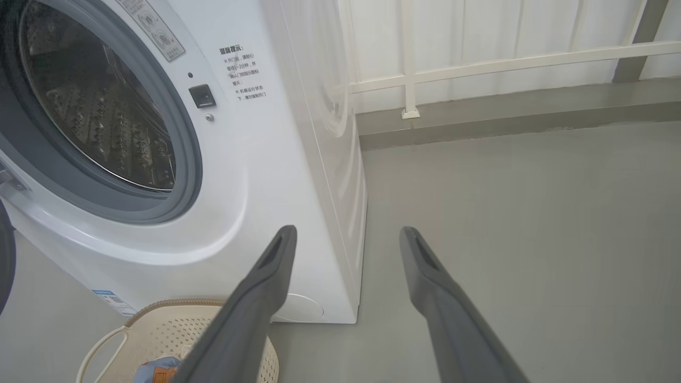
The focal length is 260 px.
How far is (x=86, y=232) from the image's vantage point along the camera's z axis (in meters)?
0.461

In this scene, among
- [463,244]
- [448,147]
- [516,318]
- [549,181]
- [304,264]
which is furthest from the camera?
[448,147]

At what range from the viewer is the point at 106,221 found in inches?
17.29

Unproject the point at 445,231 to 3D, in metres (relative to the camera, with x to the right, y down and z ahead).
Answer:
(0.281, 0.050, 0.695)

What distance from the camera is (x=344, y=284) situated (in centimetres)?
43.8

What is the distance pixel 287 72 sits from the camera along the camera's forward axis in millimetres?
248

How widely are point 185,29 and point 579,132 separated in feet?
4.031

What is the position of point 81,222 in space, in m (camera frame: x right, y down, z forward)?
(-0.451, 0.018, 0.447)

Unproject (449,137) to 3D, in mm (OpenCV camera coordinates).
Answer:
(444, -301, 1048)

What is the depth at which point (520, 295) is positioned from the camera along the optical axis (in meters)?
0.521

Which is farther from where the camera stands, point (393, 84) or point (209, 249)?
point (393, 84)

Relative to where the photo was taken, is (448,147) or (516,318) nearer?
(516,318)

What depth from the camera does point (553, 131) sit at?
957mm

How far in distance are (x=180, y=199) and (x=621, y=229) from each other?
912 millimetres

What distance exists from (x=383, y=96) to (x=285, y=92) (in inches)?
40.20

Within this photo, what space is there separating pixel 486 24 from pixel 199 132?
1111 millimetres

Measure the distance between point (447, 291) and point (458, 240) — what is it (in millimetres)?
646

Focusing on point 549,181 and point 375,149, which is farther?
point 375,149

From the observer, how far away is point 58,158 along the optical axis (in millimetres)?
419

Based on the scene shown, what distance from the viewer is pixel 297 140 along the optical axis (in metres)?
0.277

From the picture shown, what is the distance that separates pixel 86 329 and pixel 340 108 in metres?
0.865

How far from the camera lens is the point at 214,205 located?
1.244 ft

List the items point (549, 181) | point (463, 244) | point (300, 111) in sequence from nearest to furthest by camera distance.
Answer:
1. point (300, 111)
2. point (463, 244)
3. point (549, 181)
